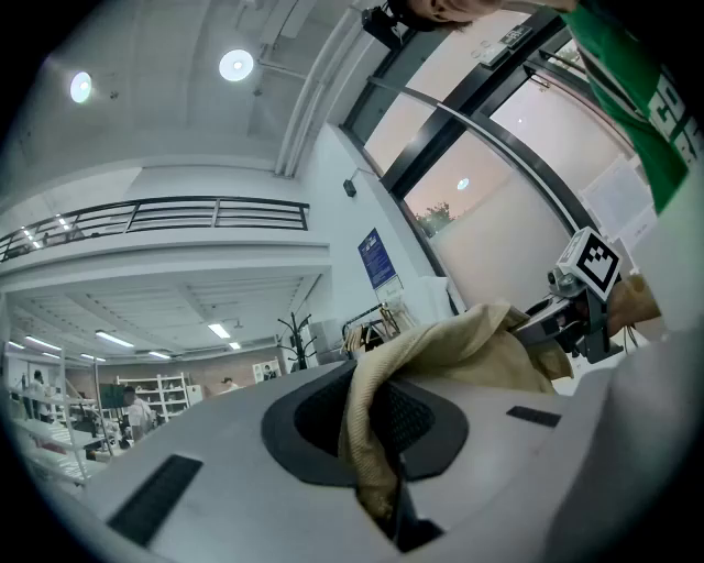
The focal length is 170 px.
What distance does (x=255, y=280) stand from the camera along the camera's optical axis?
7.677 ft

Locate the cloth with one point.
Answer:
[360,422]

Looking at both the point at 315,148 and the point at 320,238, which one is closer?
the point at 320,238

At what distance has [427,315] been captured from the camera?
85.2cm

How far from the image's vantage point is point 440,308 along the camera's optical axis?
0.791 metres

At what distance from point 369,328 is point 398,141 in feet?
6.354

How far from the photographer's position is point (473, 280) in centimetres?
110.4

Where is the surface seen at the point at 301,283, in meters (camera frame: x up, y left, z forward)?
(-0.040, 0.932, 2.881)

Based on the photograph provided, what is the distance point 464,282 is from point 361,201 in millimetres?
1168

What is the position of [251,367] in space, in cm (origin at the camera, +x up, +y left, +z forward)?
(-302.1, 356.5, 483.5)

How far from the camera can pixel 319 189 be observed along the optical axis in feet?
7.554

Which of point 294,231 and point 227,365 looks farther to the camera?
point 227,365

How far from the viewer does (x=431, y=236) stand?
1.378m

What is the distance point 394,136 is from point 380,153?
0.883ft

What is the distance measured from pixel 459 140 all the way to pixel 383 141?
966 mm

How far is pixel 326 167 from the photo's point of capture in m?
2.101

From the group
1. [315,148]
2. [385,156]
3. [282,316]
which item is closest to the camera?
[385,156]

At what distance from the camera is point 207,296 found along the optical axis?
7.149 ft
